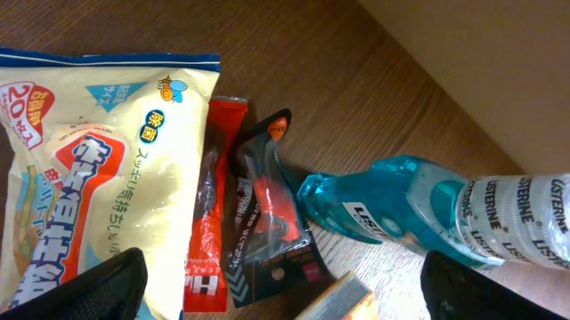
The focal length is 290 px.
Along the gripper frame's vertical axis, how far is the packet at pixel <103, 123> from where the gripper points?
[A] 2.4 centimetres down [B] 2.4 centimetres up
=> [B]
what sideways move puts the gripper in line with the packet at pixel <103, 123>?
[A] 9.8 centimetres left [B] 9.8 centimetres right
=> [A]
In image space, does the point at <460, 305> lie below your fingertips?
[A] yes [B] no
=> [A]
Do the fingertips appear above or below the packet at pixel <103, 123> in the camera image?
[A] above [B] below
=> [B]
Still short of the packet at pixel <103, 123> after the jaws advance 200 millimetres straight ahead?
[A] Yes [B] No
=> [B]
